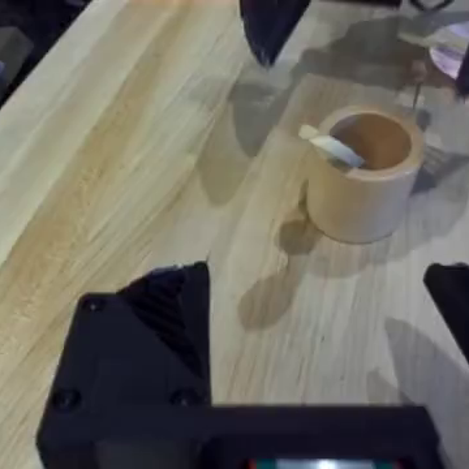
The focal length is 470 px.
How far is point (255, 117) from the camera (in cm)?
35.6
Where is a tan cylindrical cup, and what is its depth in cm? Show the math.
Location: (358, 196)
Endpoints: (344, 241), (380, 109)
Size in pixels = √((380 - 344)² + (241 - 109)²) = 137 px
Actual size ≈ 7.8 cm
Depth = focal length × actual size / size in pixels = 470 × 7.8 / 137 = 26.8 cm
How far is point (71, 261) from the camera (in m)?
0.30
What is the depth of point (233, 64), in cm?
39.6
